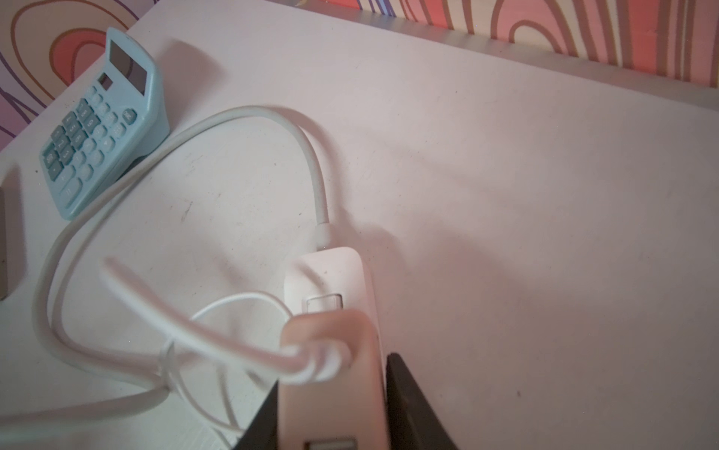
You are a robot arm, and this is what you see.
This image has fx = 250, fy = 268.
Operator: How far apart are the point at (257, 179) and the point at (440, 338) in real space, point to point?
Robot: A string stretched from the point at (257, 179) to the point at (440, 338) would measure 0.155 m.
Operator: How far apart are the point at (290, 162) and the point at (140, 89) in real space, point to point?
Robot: A string stretched from the point at (290, 162) to the point at (140, 89) would measure 0.149 m.
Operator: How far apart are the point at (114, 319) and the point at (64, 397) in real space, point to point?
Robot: A string stretched from the point at (114, 319) to the point at (64, 397) would measure 0.048 m.
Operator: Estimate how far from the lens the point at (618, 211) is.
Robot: Measured from the camera, the point at (618, 211) is 0.124 m away.
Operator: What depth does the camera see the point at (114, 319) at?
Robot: The point at (114, 319) appears at a camera distance of 0.172 m.
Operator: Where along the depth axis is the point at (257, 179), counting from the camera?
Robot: The estimated depth of the point at (257, 179) from the camera is 0.188 m.
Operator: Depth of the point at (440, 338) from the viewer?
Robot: From where the picture was taken, the point at (440, 338) is about 0.123 m away.
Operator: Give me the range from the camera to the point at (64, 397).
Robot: The distance from the camera to the point at (64, 397) is 0.160 m.
